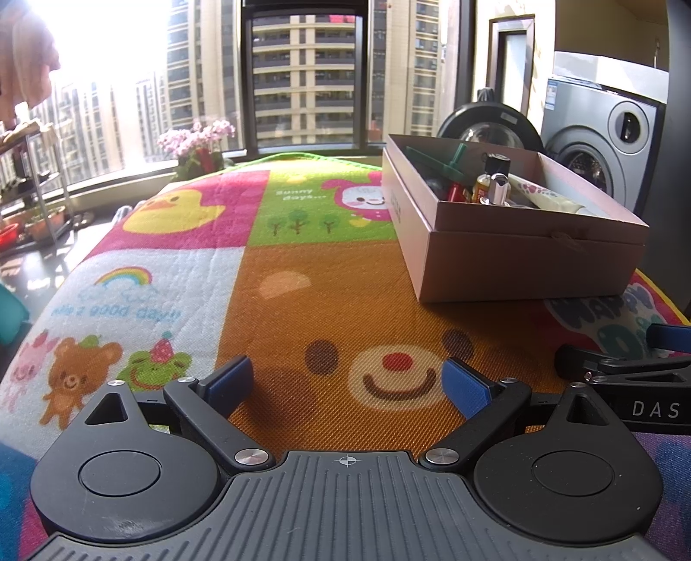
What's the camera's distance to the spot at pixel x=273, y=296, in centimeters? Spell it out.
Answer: Twenty-one centimetres
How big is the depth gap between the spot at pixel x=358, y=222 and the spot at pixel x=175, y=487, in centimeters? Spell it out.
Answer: Twenty-five centimetres
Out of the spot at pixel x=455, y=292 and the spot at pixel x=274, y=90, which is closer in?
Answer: The spot at pixel x=455, y=292
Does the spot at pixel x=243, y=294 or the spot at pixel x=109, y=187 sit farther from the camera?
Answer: The spot at pixel x=109, y=187
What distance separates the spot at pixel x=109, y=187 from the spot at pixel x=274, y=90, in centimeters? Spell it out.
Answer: One hundred twenty-eight centimetres
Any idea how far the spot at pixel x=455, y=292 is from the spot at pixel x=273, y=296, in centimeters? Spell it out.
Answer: Twelve centimetres
